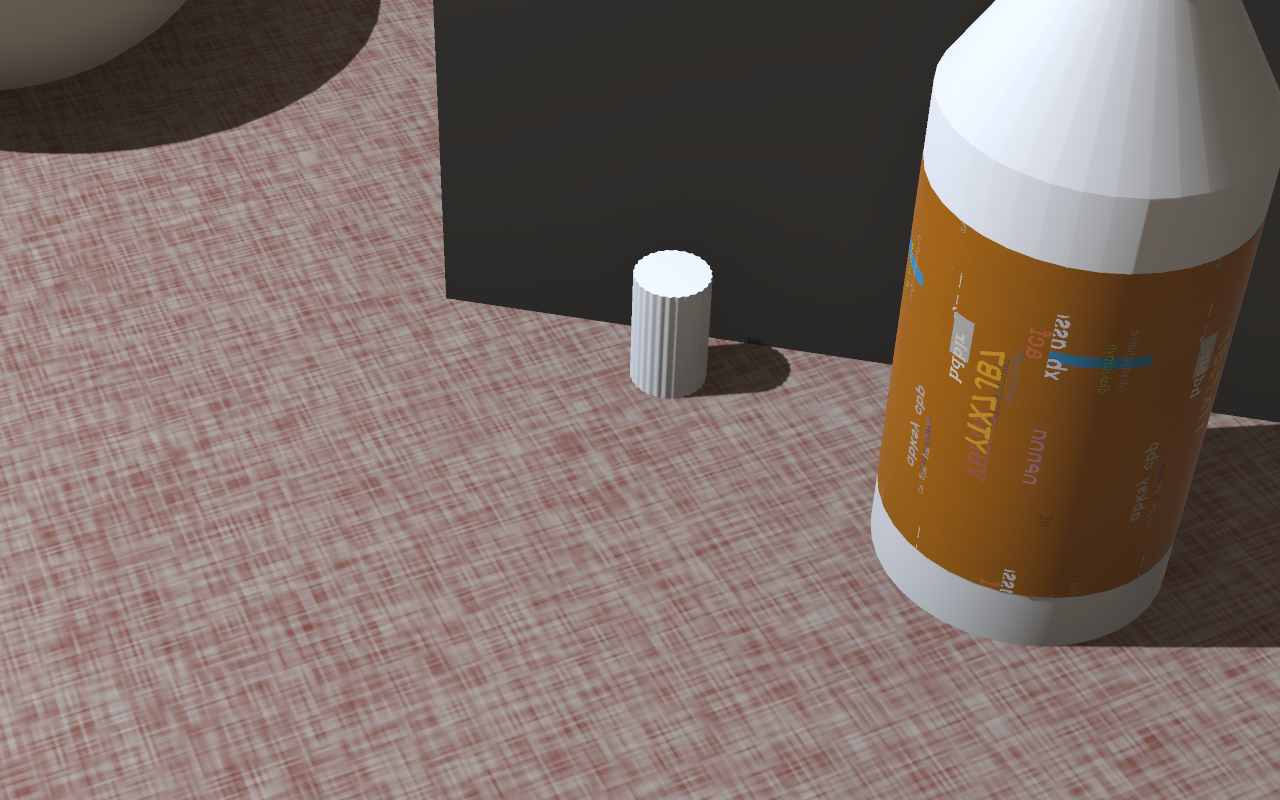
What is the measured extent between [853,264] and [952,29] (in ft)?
0.224

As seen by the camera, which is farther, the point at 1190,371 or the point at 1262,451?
the point at 1262,451

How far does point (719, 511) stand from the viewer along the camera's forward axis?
457 mm

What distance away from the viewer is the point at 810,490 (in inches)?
18.23

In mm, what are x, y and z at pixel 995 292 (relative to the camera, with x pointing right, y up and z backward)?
(67, 20, -375)

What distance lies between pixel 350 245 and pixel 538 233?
0.063 metres

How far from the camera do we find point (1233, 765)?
1.327ft

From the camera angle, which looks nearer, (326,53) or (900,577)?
(900,577)

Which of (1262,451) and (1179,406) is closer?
(1179,406)

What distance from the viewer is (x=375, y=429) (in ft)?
1.558

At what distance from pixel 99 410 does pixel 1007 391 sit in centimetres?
22.0

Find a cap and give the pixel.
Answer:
[670, 323]

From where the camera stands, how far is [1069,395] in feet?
1.255

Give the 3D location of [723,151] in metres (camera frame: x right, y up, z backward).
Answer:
(0.020, 0.058, -0.468)

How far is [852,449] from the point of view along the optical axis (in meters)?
0.474

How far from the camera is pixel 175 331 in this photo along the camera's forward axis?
1.643 feet

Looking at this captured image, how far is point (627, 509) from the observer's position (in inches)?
17.97

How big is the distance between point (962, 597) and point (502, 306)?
0.151m
